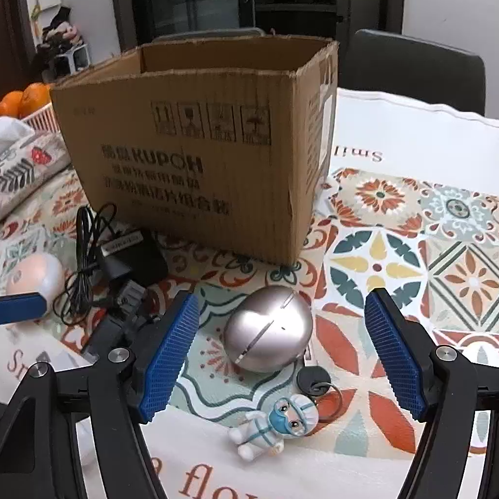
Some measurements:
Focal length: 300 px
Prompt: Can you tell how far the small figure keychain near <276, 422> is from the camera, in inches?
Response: 5.2

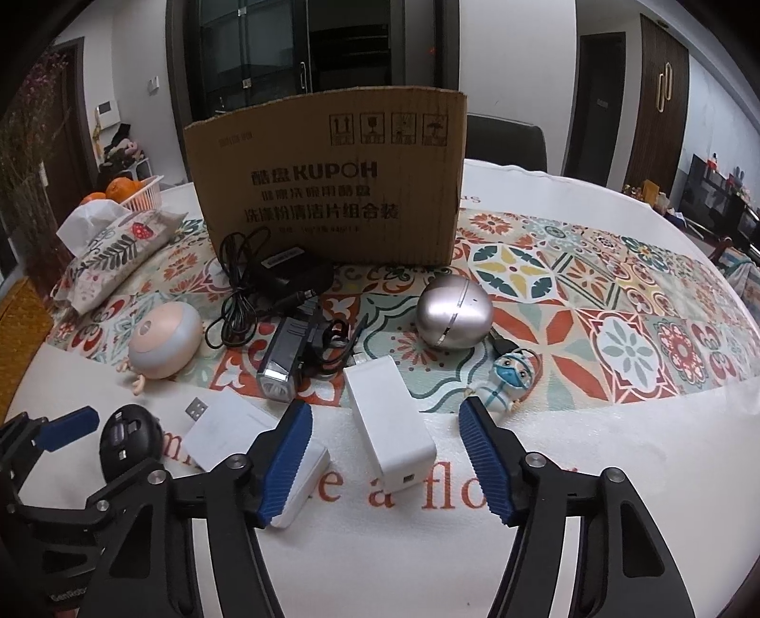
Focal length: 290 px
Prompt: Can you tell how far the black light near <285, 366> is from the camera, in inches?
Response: 6.0

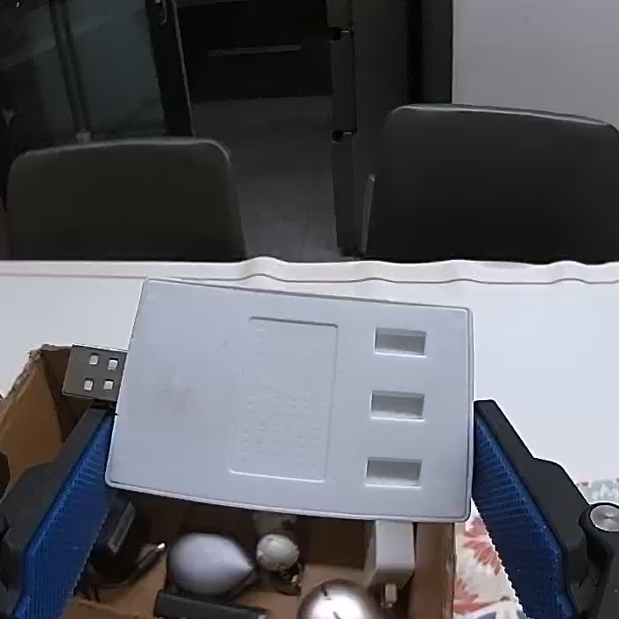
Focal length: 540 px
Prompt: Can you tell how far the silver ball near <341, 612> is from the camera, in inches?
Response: 10.2

